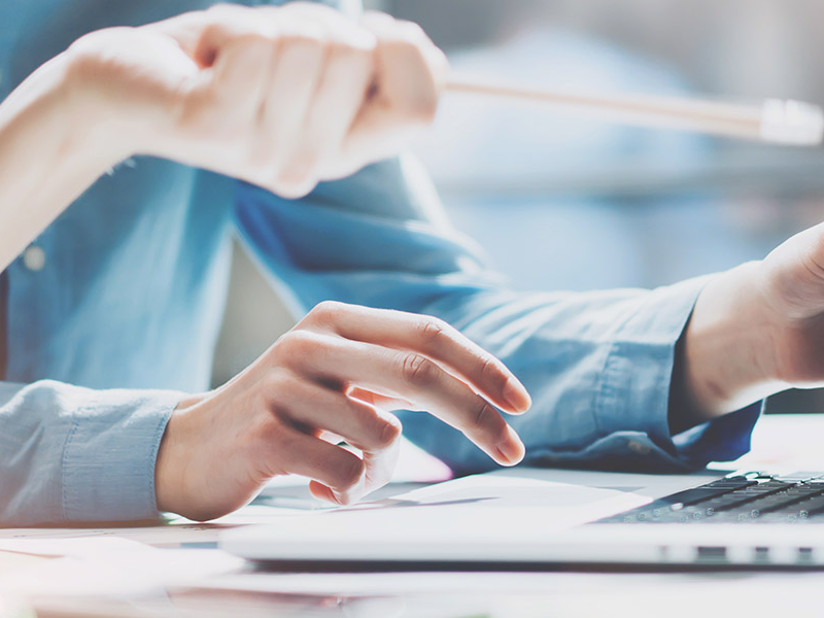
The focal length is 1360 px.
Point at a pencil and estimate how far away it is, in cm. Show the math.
Position in the image: (666, 109)
Opposite edges: (444, 84), (819, 130)
Apparent span = √((819 - 444)² + (130 - 84)²) = 378 px
Actual span ≈ 16.9 cm
Distance = focal length × actual span / apparent span = 1360 × 16.9 / 378 = 60.8 cm
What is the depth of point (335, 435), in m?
0.55
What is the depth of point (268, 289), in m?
0.92
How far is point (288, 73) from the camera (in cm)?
50.6
